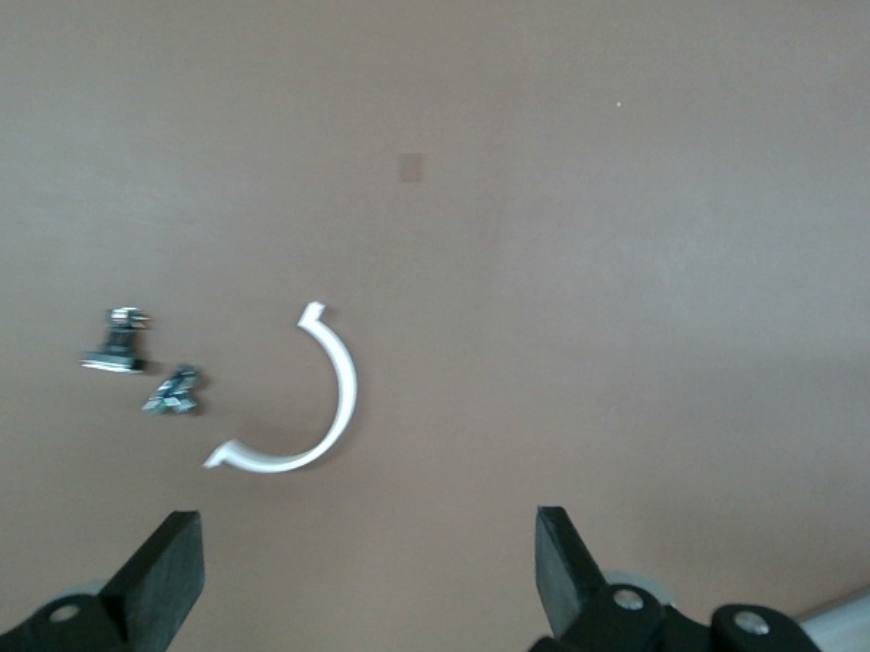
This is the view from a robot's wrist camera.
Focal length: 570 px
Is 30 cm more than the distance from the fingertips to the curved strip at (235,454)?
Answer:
no
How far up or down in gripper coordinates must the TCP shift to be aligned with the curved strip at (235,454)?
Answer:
down 12.1 cm
